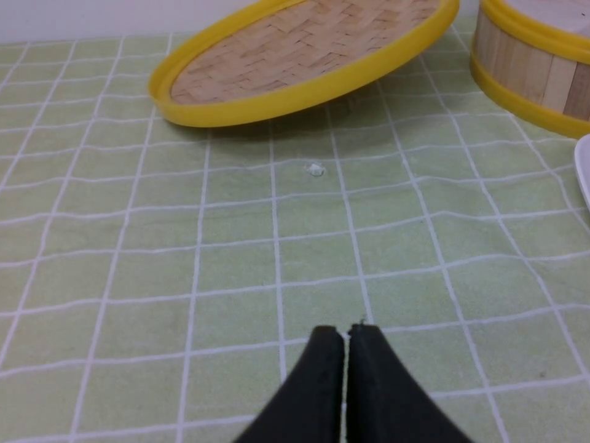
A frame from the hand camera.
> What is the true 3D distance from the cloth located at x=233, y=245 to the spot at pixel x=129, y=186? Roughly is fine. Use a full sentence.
Measured in 3D, the distance from the cloth located at x=233, y=245 to the spot at pixel x=129, y=186 is 0.10 meters.
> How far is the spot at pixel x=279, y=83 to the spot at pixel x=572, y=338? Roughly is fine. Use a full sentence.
distance from the spot at pixel x=279, y=83 to the spot at pixel x=572, y=338 is roughly 0.29 meters
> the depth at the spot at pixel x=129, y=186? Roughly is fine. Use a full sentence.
The camera sees the spot at pixel x=129, y=186 at a depth of 0.39 meters.
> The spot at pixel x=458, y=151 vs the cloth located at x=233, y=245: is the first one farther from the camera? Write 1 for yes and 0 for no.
1
